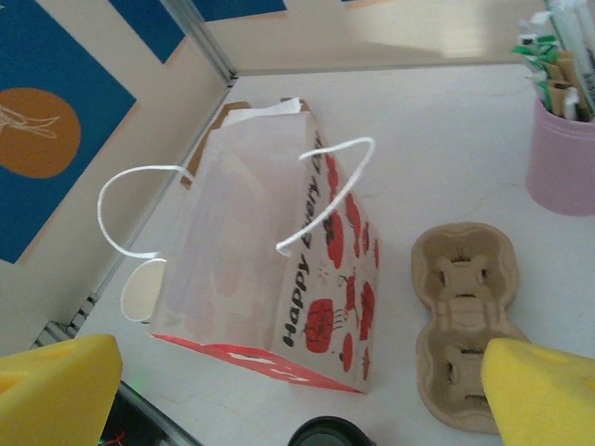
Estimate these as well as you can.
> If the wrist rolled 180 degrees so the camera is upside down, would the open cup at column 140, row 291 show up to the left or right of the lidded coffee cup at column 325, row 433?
right
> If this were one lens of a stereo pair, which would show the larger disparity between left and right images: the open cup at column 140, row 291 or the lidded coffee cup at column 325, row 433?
the lidded coffee cup
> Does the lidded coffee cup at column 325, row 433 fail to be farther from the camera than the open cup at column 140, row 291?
yes
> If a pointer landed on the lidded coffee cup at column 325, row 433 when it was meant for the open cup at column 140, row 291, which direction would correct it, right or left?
left
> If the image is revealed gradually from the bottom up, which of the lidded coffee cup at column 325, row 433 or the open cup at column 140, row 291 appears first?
the lidded coffee cup
